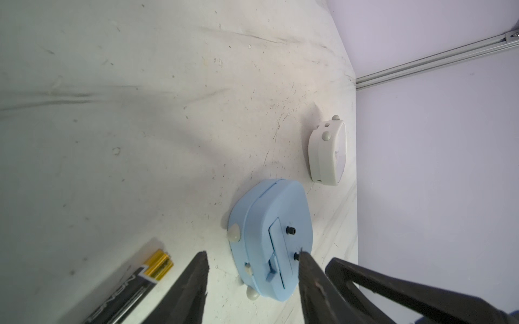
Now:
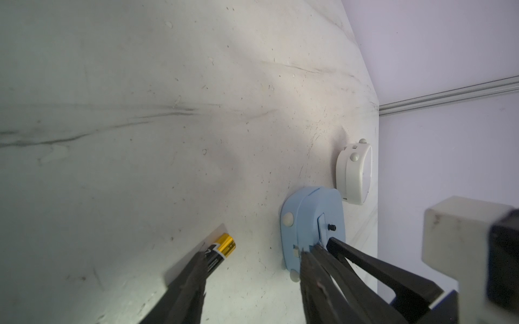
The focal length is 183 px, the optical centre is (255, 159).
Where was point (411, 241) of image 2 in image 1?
[389, 212]
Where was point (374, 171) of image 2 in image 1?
[352, 146]
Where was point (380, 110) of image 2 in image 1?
[357, 83]
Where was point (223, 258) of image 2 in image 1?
[154, 283]
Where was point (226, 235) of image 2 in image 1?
[160, 252]
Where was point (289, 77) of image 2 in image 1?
[243, 48]
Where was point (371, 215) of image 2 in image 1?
[350, 191]
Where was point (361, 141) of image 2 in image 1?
[334, 118]
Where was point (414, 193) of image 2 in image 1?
[391, 165]
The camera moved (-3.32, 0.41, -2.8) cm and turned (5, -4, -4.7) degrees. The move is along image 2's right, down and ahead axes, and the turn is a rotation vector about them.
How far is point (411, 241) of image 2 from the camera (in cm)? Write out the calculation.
In image 1: (389, 212)
Lens distortion: small
Corrected for the turn = (389, 212) rotated by (-5, 4, 4.7) degrees = (409, 246)
Parallax in y = 246 − 241 = 5 px, too small to triangulate
Estimated depth ≈ 56.2 cm
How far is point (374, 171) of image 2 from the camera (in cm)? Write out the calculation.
In image 1: (352, 146)
Lens distortion: small
Corrected for the turn = (352, 146) rotated by (-5, 4, 4.7) degrees = (369, 171)
Parallax in x = 369 − 374 = -5 px, too small to triangulate
Estimated depth ≈ 57.6 cm
